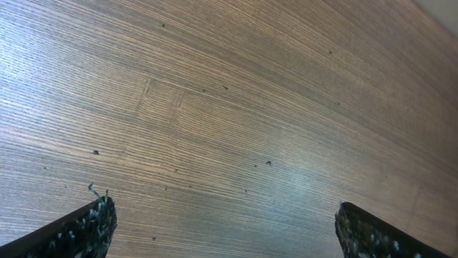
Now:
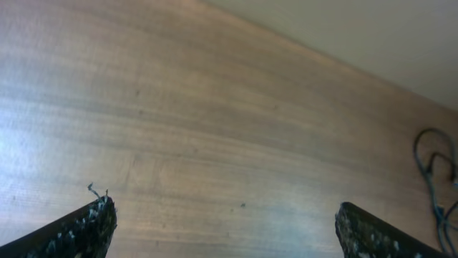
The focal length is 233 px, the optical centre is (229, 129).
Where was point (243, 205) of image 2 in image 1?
[269, 162]
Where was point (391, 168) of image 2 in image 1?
[436, 151]
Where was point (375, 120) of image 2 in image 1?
[437, 92]
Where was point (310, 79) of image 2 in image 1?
[379, 24]
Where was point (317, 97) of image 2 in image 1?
[380, 49]
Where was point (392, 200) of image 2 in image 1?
[427, 184]
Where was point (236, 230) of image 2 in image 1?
[256, 188]
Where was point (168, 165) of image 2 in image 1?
[189, 100]
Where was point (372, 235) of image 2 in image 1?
on the gripper
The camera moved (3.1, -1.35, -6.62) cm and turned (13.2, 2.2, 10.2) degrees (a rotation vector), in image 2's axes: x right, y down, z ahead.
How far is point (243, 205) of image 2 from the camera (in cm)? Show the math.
Match in image 1: (269, 162)
Lens distortion: small
Corrected for the turn = (269, 162) rotated by (-13.2, -2.2, -10.2) degrees = (272, 211)
Parallax in x = 272 - 243 = 29 px
Pixels from centre = 272 - 229 = 43 px
Depth = (focal length × move right - pixels from centre × move ahead) / parallax = (233 × 3.1 - 43 × (-6.62)) / 29 = (722.3 - (-284.66)) / 29 = 1006.96 / 29 = 34.7 cm
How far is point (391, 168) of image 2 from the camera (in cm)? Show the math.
Match in image 1: (436, 151)
Lens distortion: small
Corrected for the turn = (436, 151) rotated by (-13.2, -2.2, -10.2) degrees = (432, 168)
Parallax in x = 432 - 391 = 41 px
Pixels from centre = 432 - 229 = 203 px
Depth = (focal length × move right - pixels from centre × move ahead) / parallax = (233 × 3.1 - 203 × (-6.62)) / 41 = (722.3 - (-1343.86)) / 41 = 2066.16 / 41 = 50.4 cm
